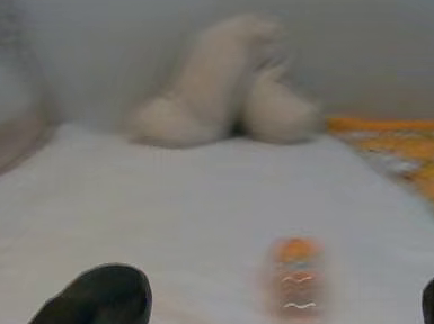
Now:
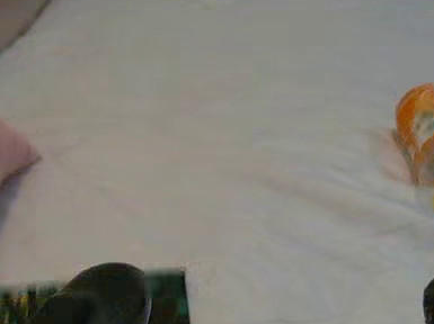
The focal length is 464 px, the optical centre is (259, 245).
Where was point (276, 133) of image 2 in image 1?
[177, 266]
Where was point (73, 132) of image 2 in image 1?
[12, 253]
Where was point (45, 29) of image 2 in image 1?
[26, 168]
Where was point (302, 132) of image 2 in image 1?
[198, 267]
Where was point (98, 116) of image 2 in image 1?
[38, 242]
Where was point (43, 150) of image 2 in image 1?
out of view
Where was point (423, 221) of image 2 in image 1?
out of view
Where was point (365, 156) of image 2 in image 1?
[240, 290]
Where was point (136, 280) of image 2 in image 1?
on the gripper
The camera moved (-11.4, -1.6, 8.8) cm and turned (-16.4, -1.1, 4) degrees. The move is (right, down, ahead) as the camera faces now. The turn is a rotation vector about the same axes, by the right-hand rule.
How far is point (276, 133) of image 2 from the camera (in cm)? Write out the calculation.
Same point in image 1: (177, 266)
Lens distortion: small
Corrected for the turn = (177, 266) rotated by (16.4, 1.1, -4) degrees = (181, 137)
Parallax in x = 181 - 276 = -95 px
Pixels from centre = 181 - 259 = -78 px
Depth = (focal length * move right - pixels from centre * move ahead) / parallax = (464 * (-11.4) - (-78) * 8.8) / (-95) = (-5289.6 - (-686.4)) / (-95) = -4603.2 / (-95) = 48.5 cm
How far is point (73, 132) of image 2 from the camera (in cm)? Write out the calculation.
Same point in image 1: (12, 253)
Lens distortion: small
Corrected for the turn = (12, 253) rotated by (16.4, 1.1, -4) degrees = (12, 136)
Parallax in x = 12 - 73 = -61 px
Pixels from centre = 12 - 259 = -247 px
Depth = (focal length * move right - pixels from centre * move ahead) / parallax = (464 * (-11.4) - (-247) * 8.8) / (-61) = (-5289.6 - (-2173.6)) / (-61) = -3116 / (-61) = 51.1 cm
